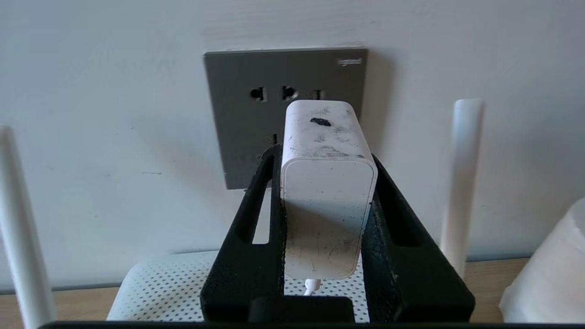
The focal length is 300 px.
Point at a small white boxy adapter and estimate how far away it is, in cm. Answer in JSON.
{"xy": [326, 183], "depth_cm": 9.5}
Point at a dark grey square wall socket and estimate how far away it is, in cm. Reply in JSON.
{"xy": [247, 114], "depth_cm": 18.9}
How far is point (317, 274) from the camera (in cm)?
11.8
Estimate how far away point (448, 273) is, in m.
0.07
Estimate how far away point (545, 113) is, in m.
0.21
